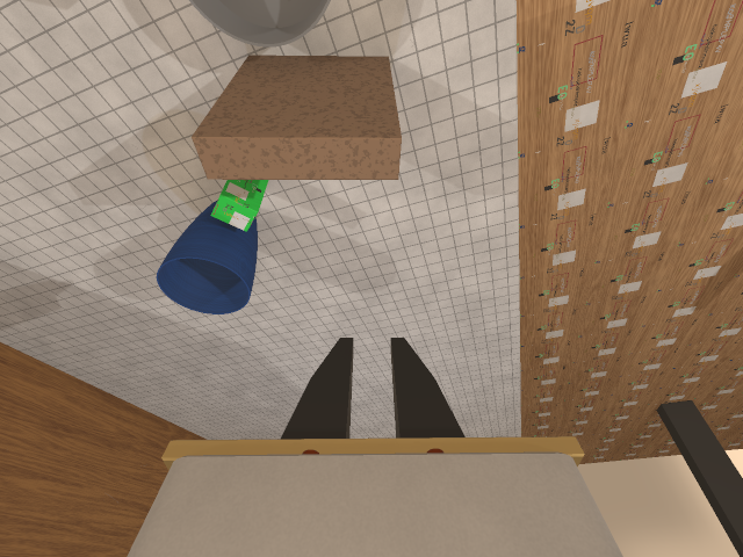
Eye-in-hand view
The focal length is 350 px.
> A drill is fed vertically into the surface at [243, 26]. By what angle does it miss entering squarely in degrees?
84
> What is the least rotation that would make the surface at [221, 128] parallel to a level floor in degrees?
90
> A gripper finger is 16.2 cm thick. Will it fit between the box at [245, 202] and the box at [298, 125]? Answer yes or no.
No.
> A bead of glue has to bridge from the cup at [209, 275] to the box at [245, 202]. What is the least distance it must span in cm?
1.7
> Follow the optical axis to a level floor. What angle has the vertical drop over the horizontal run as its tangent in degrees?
42
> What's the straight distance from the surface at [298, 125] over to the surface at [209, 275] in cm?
28.1
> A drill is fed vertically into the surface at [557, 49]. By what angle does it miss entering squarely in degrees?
0
